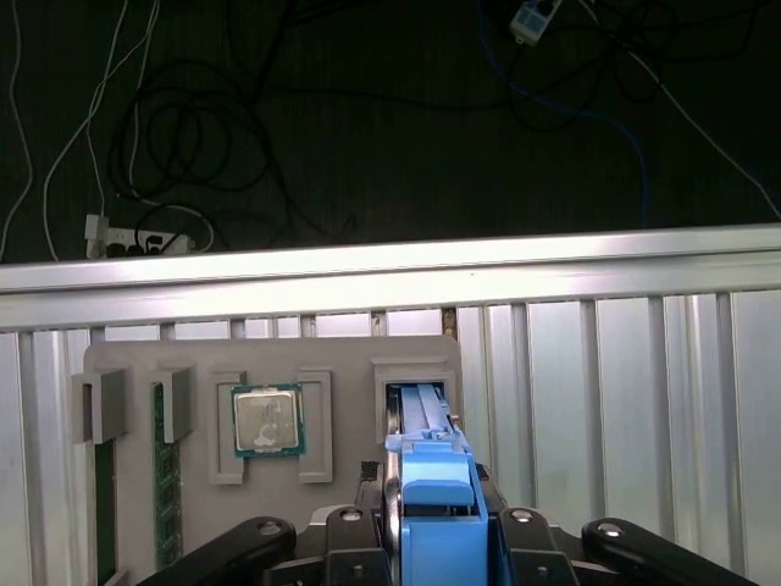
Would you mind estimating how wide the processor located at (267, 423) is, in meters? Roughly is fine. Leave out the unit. 0.04
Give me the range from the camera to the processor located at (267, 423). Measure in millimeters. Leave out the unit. 252
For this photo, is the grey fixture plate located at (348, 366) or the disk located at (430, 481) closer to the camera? disk
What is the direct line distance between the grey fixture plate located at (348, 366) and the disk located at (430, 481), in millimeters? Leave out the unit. 151
